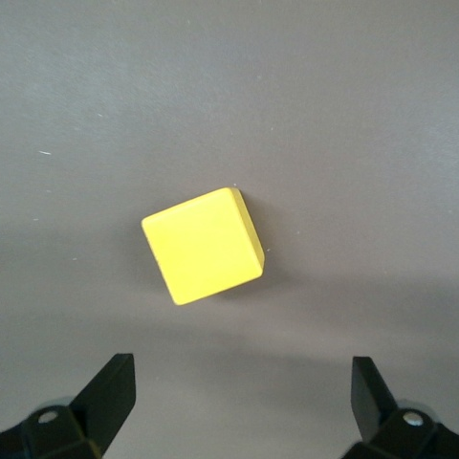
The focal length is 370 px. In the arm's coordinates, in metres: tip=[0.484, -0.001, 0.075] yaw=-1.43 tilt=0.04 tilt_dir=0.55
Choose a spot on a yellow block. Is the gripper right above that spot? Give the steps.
Yellow block: at (204, 241)
Where the gripper would land: (255, 312)
Error right in the image ≈ -0.023 m
Error up in the image ≈ 0.053 m
Image right, in the arm's axes = (cos(yaw), sin(yaw)) = (cos(-1.43), sin(-1.43)) = (0.140, -0.990)
Image up, in the arm's axes = (-sin(yaw), cos(yaw)) = (0.990, 0.140)
Move = error right * image right + error up * image up = -0.023 * (0.140, -0.990) + 0.053 * (0.990, 0.140) = (0.049, 0.030) m
Target = tip + move = (0.484, -0.001) + (0.049, 0.030) = (0.533, 0.029) m
Length of the move = sqrt(0.049^2 + 0.030^2) = 0.057 m
Lined up (within 0.02 m)? 0.057 >= 0.02, so no
